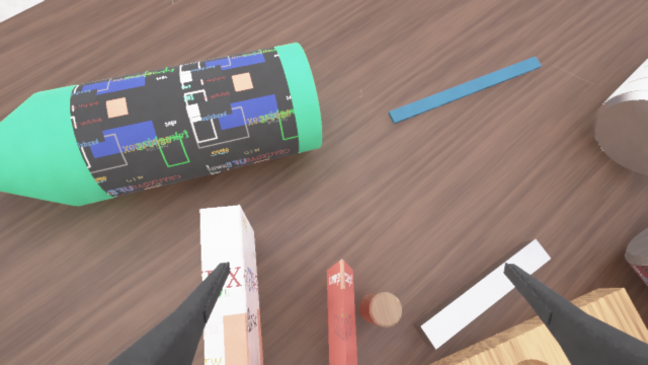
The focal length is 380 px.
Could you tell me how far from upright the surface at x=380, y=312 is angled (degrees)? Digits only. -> 90
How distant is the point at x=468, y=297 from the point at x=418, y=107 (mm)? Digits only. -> 143
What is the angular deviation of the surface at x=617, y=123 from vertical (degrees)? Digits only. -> 0
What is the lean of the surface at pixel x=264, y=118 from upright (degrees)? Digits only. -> 51
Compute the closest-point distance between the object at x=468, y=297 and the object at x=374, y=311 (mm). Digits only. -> 19
